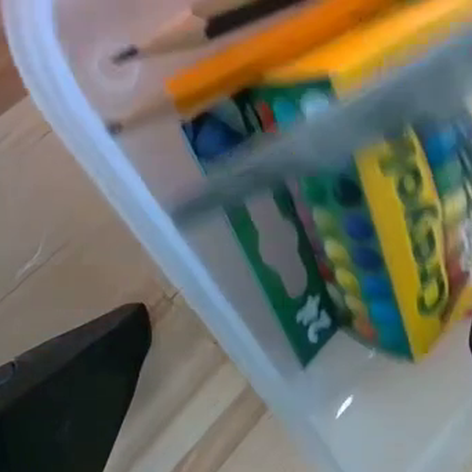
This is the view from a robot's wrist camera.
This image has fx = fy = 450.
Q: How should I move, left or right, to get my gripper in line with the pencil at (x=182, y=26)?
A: left
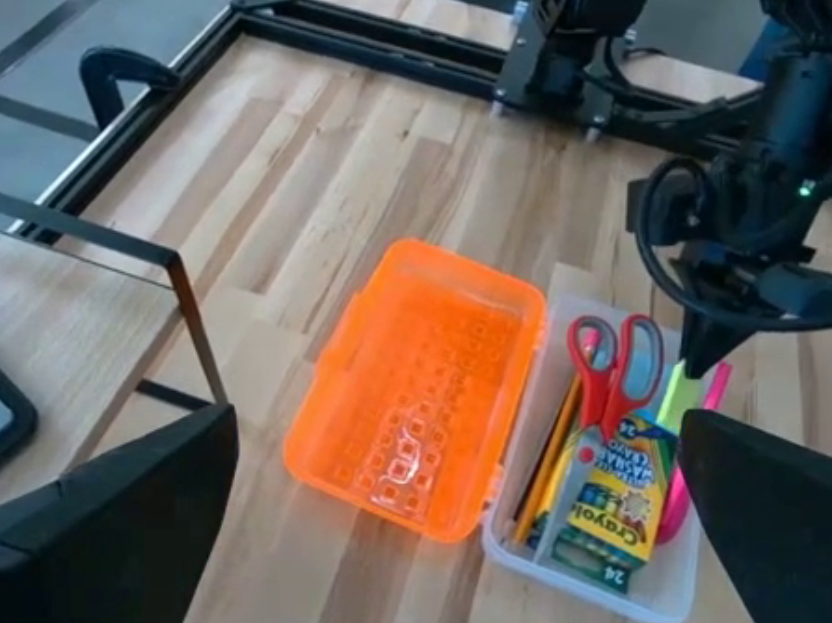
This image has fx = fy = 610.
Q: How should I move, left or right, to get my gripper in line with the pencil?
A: right
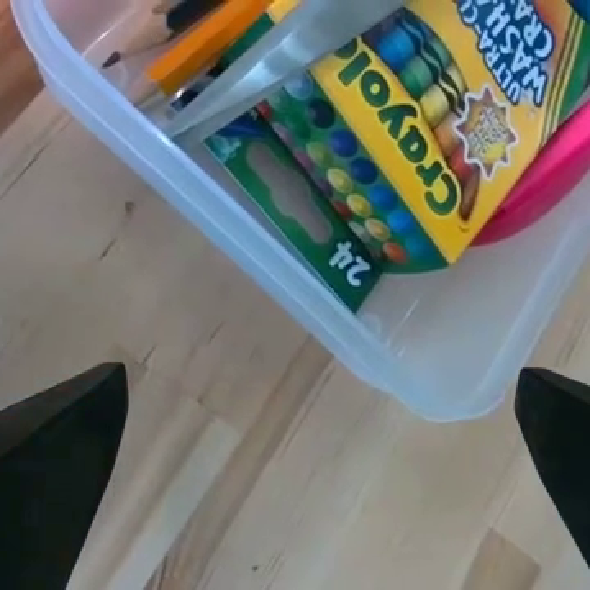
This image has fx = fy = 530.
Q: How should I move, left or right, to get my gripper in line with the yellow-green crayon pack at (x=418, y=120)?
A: right
